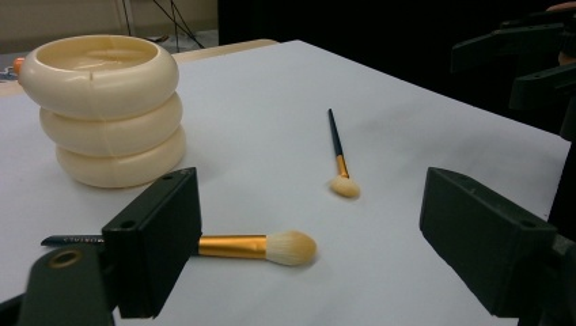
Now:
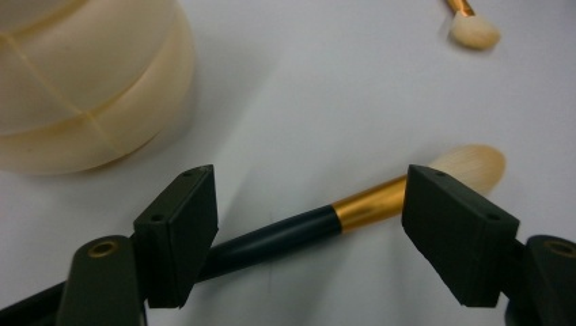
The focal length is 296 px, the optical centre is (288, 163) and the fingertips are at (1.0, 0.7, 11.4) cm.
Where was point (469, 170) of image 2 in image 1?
[281, 240]
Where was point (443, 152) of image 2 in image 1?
[281, 230]
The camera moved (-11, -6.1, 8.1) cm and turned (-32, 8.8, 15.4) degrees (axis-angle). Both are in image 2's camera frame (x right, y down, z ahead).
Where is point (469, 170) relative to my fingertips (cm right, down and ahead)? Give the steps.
Same point in image 1: (281, 240)
Lens distortion: small
Without the rotation = (281, 240) rotated by (32, -8.8, -15.4) degrees = (232, 77)
Disparity in x = 232 − 469 = -237 px
Pixels from centre = 232 − 288 = -56 px
Depth = (focal length × move right − pixels from centre × move ahead) / disparity = (296 × (-11) − (-56) × 8.1) / (-237) = (-3256 − (-453.6)) / (-237) = -2802.4 / (-237) = 11.8 cm
Right of the camera = (x − centre x) × depth / focal length = (469 − 288) × 11.8 / 296 = 7.2 cm
Down from the camera = (y − centre y) × depth / focal length = (170 − 163) × 11.8 / 296 = 0.3 cm
From the fingertips = (right, down, depth) − fingertips = (7.2, 0.3, 11.8) − (1.0, 0.7, 11.4) = (6.2, -0.4, 0.4) cm
Would the fingertips close on that exact spot? no
